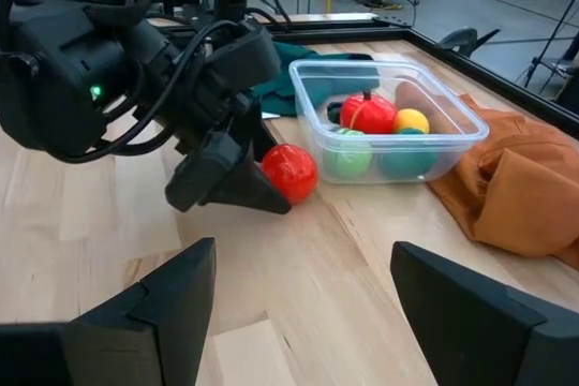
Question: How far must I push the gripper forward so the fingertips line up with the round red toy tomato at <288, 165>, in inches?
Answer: 8.2 inches

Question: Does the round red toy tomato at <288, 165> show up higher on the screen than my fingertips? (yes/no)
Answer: yes

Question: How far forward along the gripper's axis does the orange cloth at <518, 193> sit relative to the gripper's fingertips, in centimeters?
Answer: 17.5 centimeters

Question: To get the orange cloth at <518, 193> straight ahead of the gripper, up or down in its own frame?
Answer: down

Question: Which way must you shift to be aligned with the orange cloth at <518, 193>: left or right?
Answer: right

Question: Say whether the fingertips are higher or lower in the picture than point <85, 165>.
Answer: lower

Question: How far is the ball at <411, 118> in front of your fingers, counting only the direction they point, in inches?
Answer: 11.5 inches

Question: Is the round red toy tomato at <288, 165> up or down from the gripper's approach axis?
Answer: down

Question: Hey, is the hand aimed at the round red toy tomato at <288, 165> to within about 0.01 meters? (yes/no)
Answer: no

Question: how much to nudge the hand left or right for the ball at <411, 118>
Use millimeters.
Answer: 144 millimeters to the right

